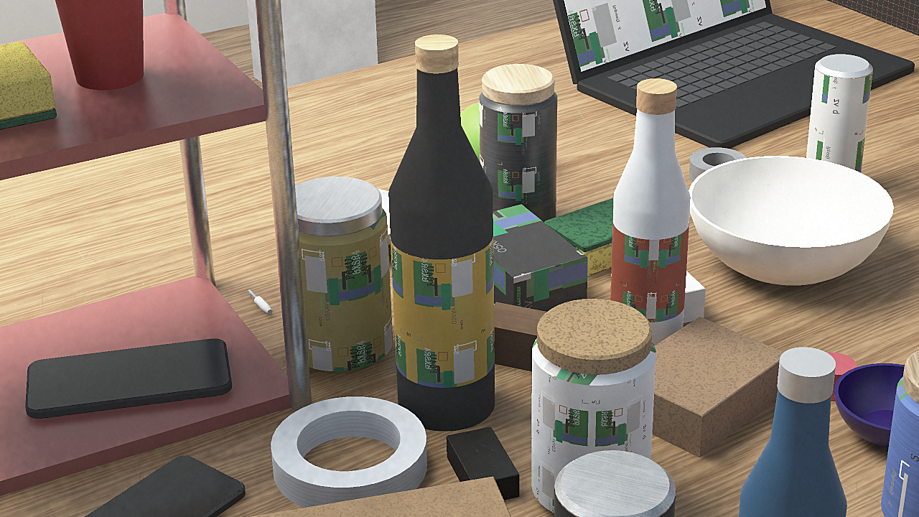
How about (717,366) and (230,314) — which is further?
(230,314)

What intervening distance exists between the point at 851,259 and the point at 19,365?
695 millimetres

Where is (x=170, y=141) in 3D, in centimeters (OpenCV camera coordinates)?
(-19.9, -8.1, 109.3)

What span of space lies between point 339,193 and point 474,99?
0.540 meters

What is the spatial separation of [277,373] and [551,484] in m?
0.271

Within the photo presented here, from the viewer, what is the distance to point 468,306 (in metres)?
1.161

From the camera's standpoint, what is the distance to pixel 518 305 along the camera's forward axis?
1341mm

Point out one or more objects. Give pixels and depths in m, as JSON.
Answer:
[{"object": "bowl", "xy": [789, 217], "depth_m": 1.471}]

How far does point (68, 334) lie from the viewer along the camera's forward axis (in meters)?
1.319

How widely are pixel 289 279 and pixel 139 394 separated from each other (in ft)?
0.513

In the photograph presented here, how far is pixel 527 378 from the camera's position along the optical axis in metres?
1.271

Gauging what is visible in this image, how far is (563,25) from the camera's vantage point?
1.760 meters

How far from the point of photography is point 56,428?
3.940 feet

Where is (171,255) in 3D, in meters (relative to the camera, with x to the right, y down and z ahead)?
(-0.265, -0.003, 1.463)

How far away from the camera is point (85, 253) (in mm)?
1468

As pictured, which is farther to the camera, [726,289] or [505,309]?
[726,289]

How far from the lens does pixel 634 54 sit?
1.822m

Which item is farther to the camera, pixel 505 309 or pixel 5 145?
pixel 505 309
